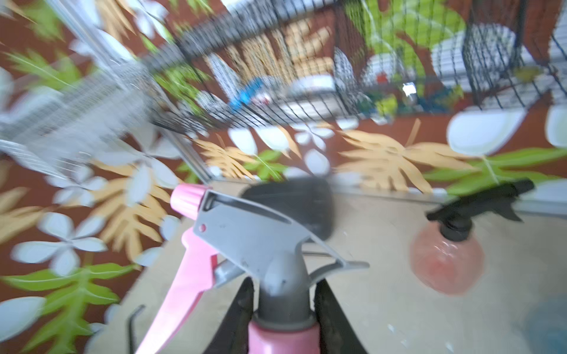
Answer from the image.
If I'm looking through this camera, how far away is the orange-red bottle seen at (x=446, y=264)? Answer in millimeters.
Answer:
about 268mm
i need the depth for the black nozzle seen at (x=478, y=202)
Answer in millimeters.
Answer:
about 213mm
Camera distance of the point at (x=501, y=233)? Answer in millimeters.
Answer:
about 338mm
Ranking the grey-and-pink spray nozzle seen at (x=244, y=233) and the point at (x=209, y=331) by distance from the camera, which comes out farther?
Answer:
the point at (x=209, y=331)
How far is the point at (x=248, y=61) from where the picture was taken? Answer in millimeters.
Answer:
about 382mm
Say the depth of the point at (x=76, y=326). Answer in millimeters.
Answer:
about 501mm
